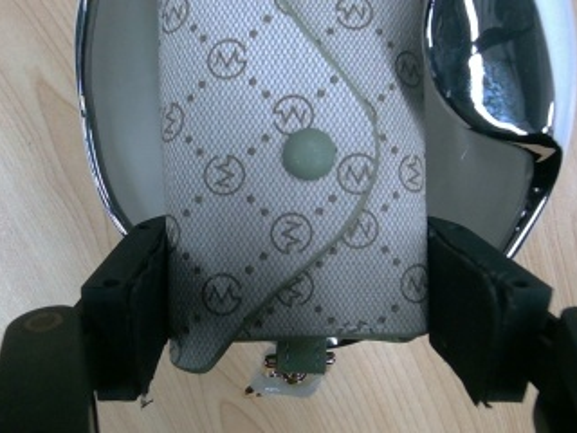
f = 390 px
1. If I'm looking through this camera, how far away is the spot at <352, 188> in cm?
7.3 cm
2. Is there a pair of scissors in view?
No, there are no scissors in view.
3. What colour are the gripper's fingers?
The gripper's fingers are black.
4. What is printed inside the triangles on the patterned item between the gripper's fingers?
The printed shapes are circles rather than triangles, and each has a letter-like mark that resembles an M or W.
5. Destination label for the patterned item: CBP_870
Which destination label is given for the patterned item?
The destination label for the patterned item is CBP_870.
